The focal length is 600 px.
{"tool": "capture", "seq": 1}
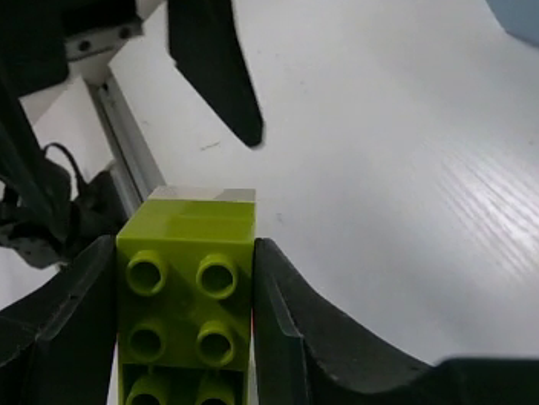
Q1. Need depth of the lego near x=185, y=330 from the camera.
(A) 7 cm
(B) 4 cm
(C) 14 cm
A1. C

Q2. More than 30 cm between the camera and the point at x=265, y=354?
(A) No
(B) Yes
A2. A

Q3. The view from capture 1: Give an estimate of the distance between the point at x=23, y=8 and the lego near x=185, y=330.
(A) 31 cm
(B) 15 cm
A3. B

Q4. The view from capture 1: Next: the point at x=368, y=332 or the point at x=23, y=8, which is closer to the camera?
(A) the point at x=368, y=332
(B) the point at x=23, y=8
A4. A

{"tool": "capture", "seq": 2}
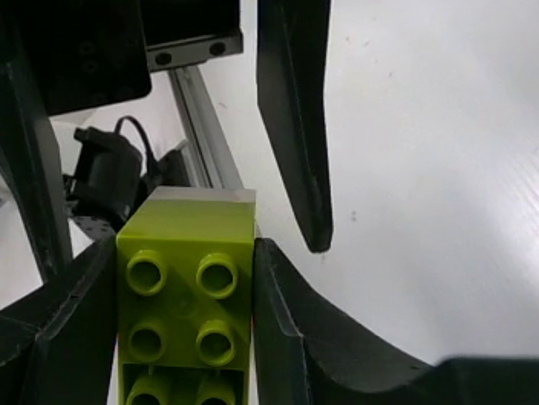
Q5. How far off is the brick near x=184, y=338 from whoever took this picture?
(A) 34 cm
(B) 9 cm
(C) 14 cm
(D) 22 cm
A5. C

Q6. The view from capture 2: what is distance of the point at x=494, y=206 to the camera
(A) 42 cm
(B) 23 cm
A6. A

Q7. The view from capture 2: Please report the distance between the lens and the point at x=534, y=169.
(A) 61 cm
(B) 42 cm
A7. B

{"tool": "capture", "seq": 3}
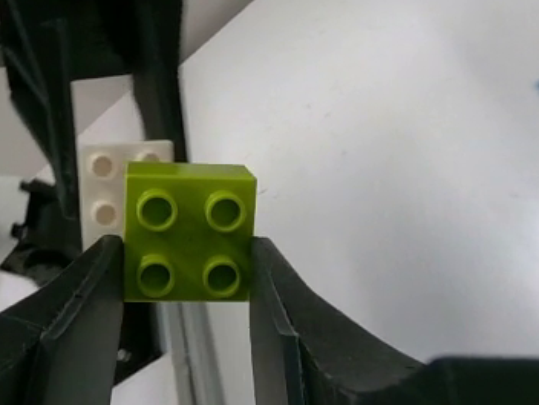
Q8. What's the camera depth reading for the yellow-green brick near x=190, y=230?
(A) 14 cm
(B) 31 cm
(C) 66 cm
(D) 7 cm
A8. A

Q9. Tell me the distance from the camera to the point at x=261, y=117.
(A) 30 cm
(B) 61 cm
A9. B

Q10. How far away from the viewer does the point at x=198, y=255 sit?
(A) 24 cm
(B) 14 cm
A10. B

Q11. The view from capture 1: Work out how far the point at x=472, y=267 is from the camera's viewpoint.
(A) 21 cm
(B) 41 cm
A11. B

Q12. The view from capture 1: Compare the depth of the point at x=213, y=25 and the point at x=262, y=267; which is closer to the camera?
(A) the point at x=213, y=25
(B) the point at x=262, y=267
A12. B

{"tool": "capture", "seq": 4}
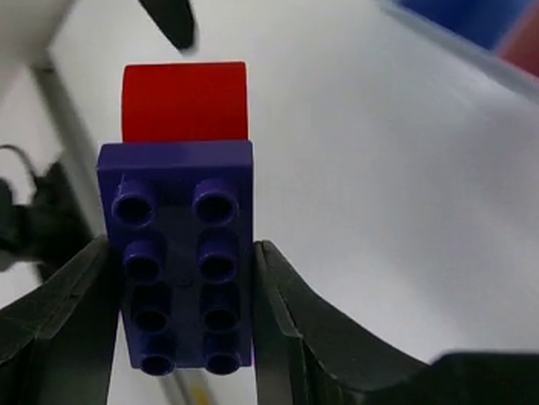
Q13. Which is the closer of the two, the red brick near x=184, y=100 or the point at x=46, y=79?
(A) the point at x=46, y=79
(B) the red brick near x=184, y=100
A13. B

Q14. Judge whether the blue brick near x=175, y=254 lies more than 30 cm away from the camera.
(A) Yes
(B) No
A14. B

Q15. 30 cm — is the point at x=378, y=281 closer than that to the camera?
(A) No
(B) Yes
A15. A

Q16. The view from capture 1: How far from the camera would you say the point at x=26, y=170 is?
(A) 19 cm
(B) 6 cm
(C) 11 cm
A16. A

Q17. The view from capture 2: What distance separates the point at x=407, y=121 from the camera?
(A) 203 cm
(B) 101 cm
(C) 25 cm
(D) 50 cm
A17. D

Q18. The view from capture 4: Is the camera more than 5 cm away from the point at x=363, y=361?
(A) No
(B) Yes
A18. B

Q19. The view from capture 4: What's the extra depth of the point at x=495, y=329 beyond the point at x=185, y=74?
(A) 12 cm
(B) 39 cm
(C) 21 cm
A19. C

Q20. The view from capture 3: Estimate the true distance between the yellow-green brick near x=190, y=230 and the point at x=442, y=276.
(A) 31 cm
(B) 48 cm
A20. A

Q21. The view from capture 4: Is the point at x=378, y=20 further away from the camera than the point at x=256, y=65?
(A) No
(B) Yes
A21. A

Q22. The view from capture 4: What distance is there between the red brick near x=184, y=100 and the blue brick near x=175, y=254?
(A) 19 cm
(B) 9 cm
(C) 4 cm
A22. C

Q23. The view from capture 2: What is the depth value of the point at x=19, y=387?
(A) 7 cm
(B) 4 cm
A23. A

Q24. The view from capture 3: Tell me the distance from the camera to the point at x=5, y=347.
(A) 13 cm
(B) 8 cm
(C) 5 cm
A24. B

